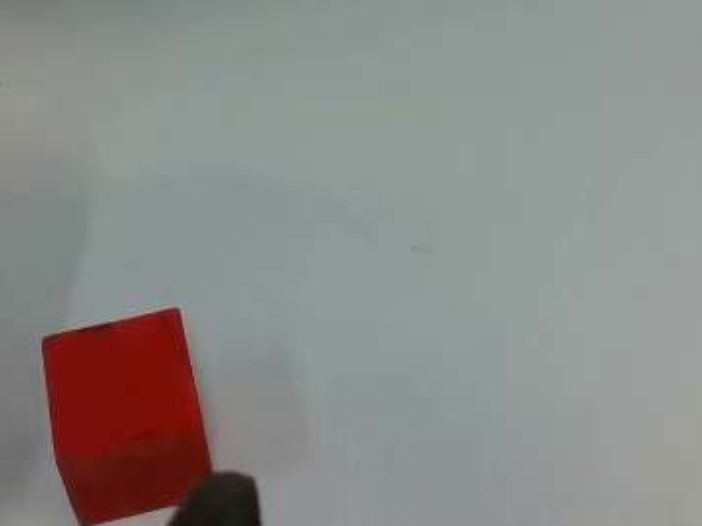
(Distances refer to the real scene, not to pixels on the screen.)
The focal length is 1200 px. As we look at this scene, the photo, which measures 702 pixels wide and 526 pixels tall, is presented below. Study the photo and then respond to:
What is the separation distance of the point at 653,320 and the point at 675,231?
0.156 ft

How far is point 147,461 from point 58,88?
0.744ft

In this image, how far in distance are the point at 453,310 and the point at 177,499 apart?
0.130m

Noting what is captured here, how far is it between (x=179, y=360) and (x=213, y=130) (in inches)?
6.48

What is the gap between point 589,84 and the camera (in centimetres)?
55.4

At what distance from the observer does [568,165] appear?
523 mm

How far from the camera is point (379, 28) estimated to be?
58.0 cm

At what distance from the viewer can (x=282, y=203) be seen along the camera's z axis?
51.1 centimetres

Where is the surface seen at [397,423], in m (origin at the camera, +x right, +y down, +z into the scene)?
(0.017, 0.059, 0.444)

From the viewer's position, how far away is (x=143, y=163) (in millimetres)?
527

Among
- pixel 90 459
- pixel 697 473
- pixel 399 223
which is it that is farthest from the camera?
pixel 399 223

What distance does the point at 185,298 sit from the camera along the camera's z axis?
0.481 m

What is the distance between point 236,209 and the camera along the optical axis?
0.509m

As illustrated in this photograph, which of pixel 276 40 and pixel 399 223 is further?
pixel 276 40

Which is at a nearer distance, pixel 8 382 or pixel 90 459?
pixel 90 459

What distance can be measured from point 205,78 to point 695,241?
0.756 ft

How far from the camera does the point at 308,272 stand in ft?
1.600

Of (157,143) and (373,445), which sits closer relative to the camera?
(373,445)

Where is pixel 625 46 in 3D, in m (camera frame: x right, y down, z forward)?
(0.128, -0.102, 0.569)

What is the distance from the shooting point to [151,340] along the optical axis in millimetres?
408

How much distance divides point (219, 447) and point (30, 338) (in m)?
0.091

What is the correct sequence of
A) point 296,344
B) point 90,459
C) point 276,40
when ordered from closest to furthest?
1. point 90,459
2. point 296,344
3. point 276,40

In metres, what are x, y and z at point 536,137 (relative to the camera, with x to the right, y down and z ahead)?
(0.081, -0.055, 0.533)
